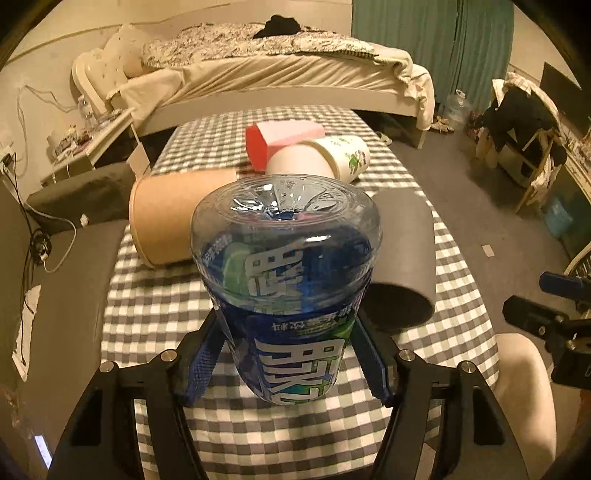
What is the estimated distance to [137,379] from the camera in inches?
2.38

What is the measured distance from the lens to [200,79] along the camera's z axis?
852mm

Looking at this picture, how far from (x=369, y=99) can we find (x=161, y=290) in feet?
4.460

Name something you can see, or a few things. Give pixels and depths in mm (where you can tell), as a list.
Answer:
- leaf-printed cup (347, 155): 215 mm
- clear plastic cup (284, 259)
- brown paper cup (174, 218): 153 mm
- checked table (163, 318): 175 mm
- pink box (288, 133): 246 mm
- white cup (299, 163): 188 mm

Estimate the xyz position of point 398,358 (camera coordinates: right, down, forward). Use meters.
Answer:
(0.042, 0.039, 0.071)

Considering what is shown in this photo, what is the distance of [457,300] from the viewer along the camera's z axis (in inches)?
6.96

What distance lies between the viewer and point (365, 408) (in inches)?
5.25

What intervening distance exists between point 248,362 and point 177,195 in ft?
0.425

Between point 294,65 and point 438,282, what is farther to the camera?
point 294,65

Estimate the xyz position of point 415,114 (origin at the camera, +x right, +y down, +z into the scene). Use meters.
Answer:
(0.817, -0.881, 1.072)

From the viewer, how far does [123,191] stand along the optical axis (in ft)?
1.652

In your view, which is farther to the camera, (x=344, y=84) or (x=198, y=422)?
(x=344, y=84)

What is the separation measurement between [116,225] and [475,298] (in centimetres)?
79.6

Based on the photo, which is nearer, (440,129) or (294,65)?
(294,65)

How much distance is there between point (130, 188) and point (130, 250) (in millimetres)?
446

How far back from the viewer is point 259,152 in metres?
0.255

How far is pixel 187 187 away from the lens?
0.158 metres

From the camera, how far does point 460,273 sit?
0.636 ft
